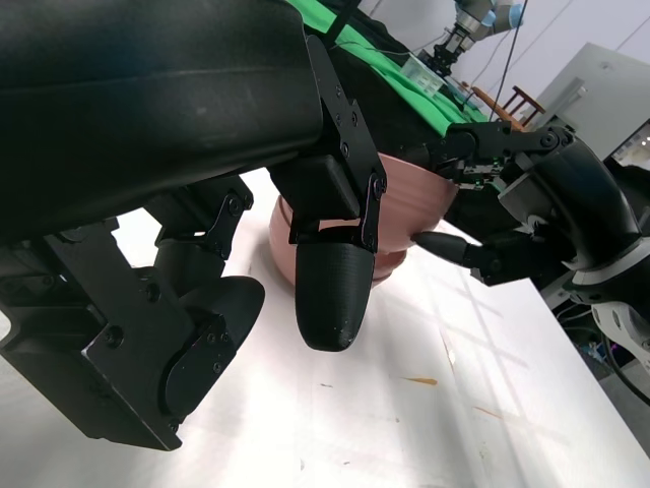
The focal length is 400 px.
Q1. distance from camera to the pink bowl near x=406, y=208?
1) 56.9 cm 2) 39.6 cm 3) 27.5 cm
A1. 3) 27.5 cm

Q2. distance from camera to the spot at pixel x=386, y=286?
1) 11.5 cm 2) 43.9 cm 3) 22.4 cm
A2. 2) 43.9 cm

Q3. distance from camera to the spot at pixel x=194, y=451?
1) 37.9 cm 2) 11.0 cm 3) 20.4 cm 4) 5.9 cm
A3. 3) 20.4 cm

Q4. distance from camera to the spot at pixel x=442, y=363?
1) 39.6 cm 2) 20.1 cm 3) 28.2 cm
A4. 1) 39.6 cm

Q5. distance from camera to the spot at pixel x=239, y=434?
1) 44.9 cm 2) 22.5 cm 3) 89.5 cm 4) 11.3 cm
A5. 2) 22.5 cm

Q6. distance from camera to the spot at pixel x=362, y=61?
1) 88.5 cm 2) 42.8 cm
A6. 1) 88.5 cm

